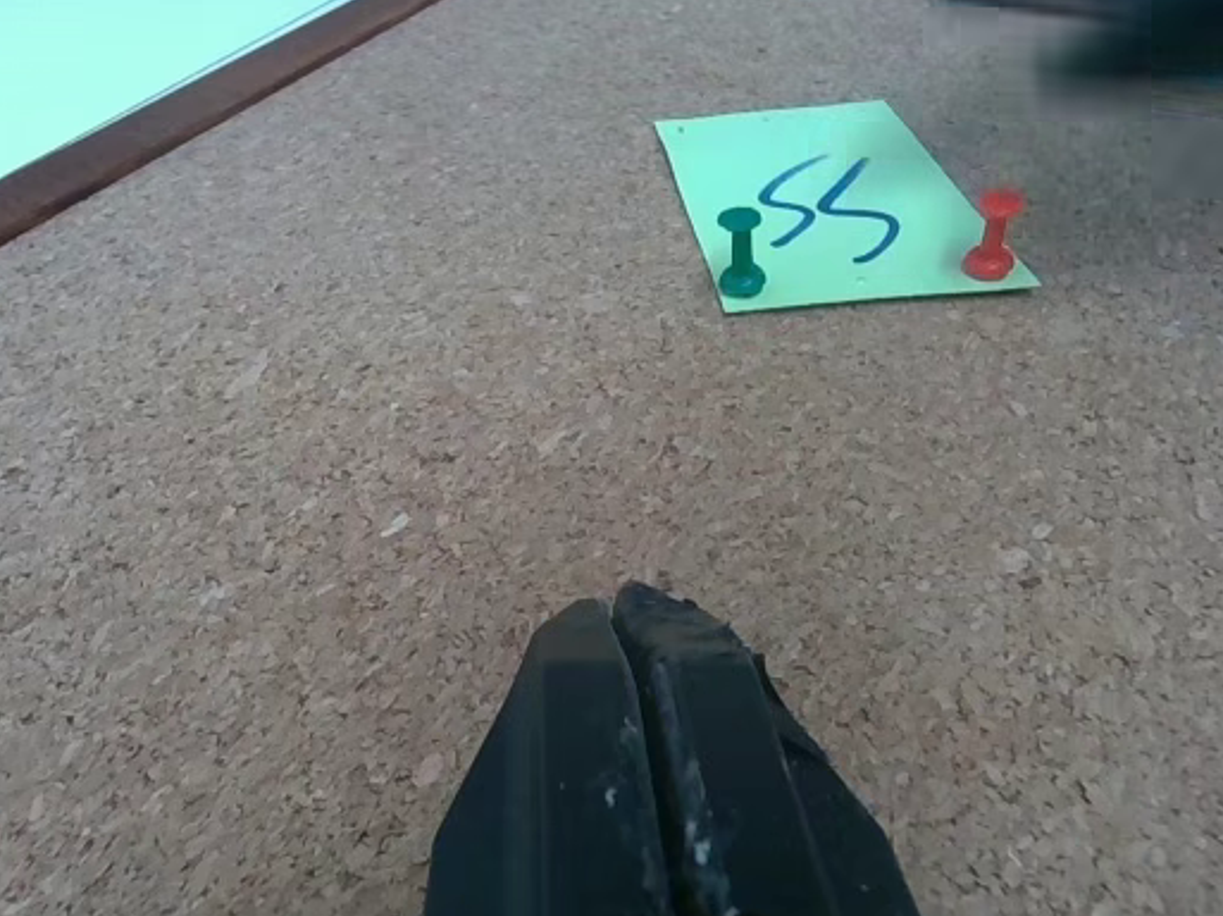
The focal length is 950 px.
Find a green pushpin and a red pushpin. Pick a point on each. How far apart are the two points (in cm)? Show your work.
Green pushpin: pixel (745, 277), depth ≈ 15.6 cm
Red pushpin: pixel (988, 261), depth ≈ 15.5 cm
Gap in the image plane ≈ 4.0 cm
Depth gap = 15.6 - 15.5 = 0.1 cm
Distance = √(gap in the image plane² + depth gap²) = √(4.0² + 0.1²) = 4.0 cm
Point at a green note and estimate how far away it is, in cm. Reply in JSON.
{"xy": [866, 220], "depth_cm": 17.1}
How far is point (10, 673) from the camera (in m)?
0.11
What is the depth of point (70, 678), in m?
0.11
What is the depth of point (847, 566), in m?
0.12
